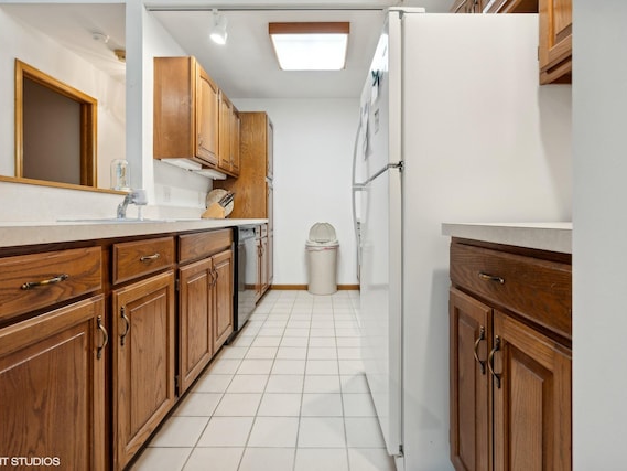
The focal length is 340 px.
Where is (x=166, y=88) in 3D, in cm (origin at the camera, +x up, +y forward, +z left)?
(110, 260, 110)

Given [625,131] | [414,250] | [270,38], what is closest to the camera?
[625,131]

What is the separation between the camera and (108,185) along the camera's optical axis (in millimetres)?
2443

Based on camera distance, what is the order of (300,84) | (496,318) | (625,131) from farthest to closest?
(300,84)
(496,318)
(625,131)

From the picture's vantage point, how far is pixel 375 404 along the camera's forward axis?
1.52 m

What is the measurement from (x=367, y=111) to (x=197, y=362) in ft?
4.95

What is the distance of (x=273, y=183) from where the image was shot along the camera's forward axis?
4452 millimetres

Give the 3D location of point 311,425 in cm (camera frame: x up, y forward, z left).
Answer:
(-84, 152, 1)

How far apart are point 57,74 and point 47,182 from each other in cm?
111

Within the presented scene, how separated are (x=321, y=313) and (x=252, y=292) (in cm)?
72

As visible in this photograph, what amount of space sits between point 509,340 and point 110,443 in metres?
1.14

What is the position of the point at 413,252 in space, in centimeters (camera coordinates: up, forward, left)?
(-6, 116, -35)

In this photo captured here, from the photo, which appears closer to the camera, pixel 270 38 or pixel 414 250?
pixel 414 250

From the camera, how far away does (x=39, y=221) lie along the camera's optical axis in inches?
65.1

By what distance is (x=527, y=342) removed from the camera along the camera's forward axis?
66cm

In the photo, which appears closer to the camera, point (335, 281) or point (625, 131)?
point (625, 131)

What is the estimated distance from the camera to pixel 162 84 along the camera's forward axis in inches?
102

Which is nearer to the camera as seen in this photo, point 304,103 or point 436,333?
point 436,333

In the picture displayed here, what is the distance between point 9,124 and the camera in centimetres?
178

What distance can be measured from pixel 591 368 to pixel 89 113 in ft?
9.94

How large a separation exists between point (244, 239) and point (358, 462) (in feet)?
5.96

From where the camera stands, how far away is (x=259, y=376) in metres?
1.99

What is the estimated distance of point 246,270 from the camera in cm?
280
